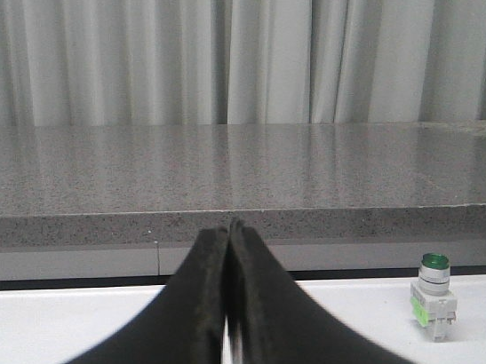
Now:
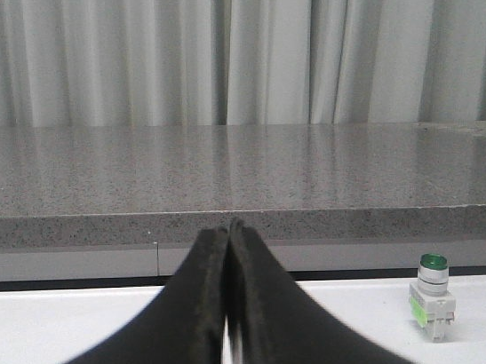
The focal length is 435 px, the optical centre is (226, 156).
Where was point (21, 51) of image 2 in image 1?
[22, 50]
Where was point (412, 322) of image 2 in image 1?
[413, 322]
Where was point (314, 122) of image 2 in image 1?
[315, 121]
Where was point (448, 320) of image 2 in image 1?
[449, 320]
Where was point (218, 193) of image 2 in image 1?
[218, 193]
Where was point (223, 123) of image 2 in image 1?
[223, 123]
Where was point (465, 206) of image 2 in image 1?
[466, 205]
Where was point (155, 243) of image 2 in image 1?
[156, 242]
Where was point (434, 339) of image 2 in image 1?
[435, 339]
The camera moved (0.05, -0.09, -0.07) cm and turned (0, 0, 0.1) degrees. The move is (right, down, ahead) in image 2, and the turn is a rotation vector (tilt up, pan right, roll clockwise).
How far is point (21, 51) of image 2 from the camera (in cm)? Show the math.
Same point in image 1: (22, 50)
Lens distortion: small
Without the rotation = (22, 50) rotated by (0, 0, -0.1) degrees = (22, 50)
Parallax in x = 22 - 21 = 1 px, too small to triangulate
Estimated depth ≈ 108.9 cm
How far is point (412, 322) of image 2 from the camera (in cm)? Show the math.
Same point in image 1: (413, 322)
Lens distortion: small
Without the rotation = (413, 322) rotated by (0, 0, -0.1) degrees = (413, 322)
Parallax in x = 413 - 412 = 1 px, too small to triangulate
Estimated depth ≈ 45.8 cm
